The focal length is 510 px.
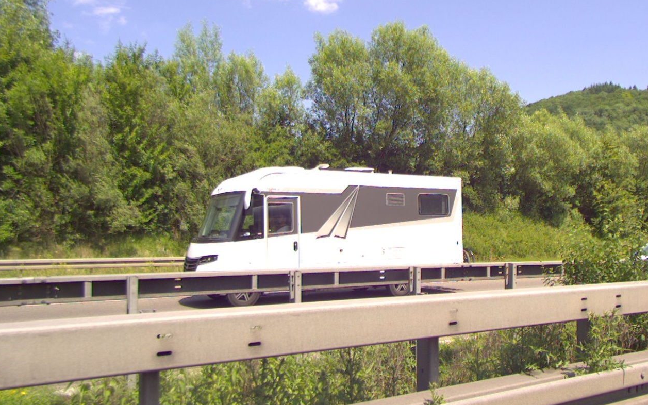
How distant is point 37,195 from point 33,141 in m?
2.25

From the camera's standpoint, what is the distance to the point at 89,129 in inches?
913

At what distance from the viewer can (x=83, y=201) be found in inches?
845

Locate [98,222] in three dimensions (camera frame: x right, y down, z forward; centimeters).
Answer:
(-954, 83, 2210)

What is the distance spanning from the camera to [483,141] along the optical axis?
3381 cm

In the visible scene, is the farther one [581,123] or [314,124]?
[581,123]

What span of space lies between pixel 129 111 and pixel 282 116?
11457 mm

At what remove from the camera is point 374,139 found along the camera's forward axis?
29106 millimetres

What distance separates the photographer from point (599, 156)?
3911 centimetres

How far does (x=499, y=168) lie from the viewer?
33.4m

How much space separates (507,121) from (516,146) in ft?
11.5

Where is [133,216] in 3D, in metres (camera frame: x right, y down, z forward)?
(-8.05, 0.58, 21.99)

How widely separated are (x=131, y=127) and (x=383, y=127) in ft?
47.0

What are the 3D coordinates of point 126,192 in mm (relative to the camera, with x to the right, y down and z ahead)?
(-8600, -378, 22723)

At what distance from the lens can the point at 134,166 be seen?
72.1 feet

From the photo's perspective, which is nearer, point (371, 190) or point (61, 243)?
point (371, 190)

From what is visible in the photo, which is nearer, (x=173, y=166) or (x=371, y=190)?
(x=371, y=190)

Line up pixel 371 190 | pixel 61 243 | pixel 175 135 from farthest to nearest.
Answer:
pixel 175 135
pixel 61 243
pixel 371 190

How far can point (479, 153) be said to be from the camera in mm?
33460

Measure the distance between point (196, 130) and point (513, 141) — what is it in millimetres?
23370

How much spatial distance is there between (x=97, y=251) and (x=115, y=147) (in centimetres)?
495

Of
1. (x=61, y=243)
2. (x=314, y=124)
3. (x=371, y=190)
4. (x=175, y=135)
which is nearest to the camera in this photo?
(x=371, y=190)

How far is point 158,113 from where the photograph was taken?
23.8 meters
